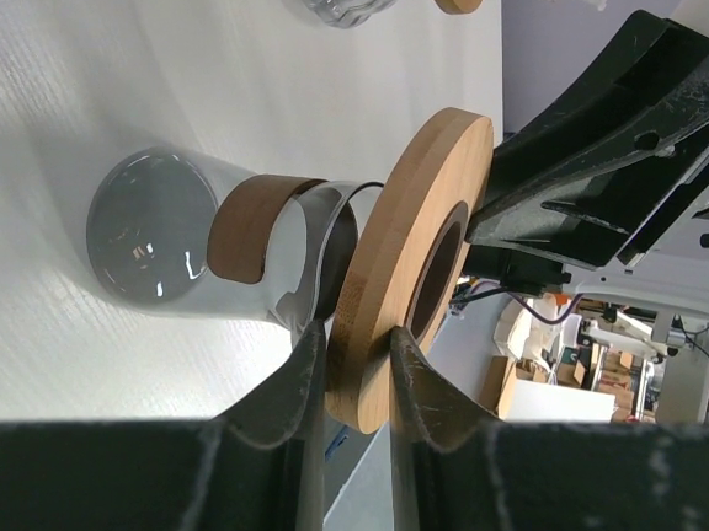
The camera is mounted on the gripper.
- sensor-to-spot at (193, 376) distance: 296 mm.
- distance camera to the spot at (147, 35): 238 mm.
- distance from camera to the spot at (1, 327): 203 mm.
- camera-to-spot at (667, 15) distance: 648 mm.
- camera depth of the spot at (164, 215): 262 mm.
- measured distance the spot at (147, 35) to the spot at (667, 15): 708 mm.
